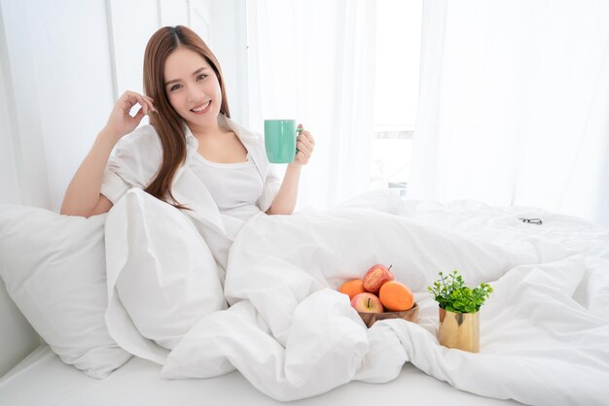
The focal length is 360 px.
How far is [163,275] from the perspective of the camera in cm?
75

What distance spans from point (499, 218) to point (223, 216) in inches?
46.5

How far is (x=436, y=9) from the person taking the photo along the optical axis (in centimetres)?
274

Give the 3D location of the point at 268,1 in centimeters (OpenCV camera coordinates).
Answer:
(-28, -157, 282)

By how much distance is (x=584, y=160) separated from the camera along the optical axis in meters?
2.67

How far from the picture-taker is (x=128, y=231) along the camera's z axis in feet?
2.50

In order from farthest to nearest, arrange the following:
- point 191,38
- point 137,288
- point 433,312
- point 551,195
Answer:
point 551,195
point 191,38
point 433,312
point 137,288

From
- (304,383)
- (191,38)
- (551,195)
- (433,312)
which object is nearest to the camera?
(304,383)

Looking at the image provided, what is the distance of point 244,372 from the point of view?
0.63 m

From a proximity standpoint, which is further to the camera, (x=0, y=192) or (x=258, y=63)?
(x=258, y=63)

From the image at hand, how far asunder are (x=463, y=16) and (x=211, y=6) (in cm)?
196

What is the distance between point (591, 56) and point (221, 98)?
274 centimetres

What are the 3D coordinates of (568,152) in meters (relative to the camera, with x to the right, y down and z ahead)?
(1.97, -0.37, 2.69)

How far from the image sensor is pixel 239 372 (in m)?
0.71

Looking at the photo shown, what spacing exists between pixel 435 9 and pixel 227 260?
2.68 metres

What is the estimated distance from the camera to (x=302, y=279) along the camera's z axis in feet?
2.81

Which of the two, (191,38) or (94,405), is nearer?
(94,405)

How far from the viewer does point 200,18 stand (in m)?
2.52

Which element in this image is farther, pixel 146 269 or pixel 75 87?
pixel 75 87

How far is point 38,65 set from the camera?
86 cm

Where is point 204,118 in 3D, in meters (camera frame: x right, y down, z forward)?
(-0.34, -0.29, 1.24)

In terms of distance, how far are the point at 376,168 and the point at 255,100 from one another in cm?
122

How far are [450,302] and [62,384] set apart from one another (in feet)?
2.53
